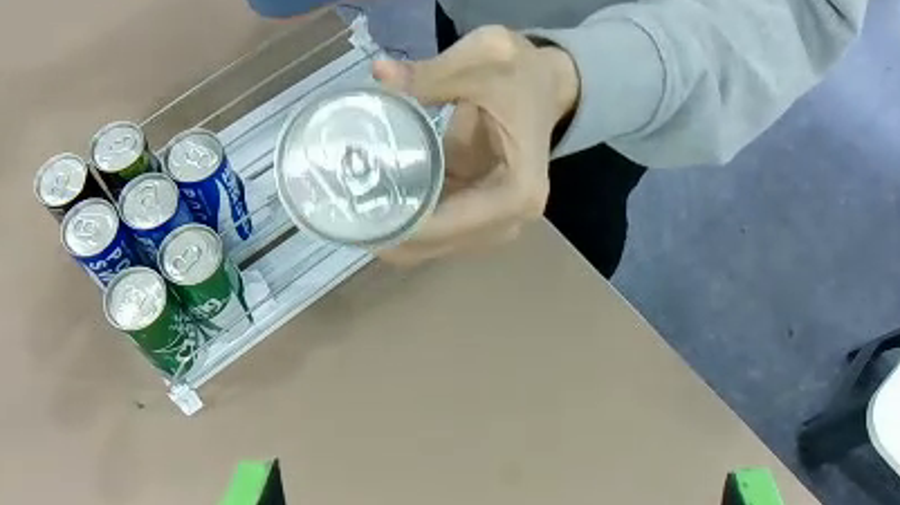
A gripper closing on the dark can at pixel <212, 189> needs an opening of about 4.7 cm.
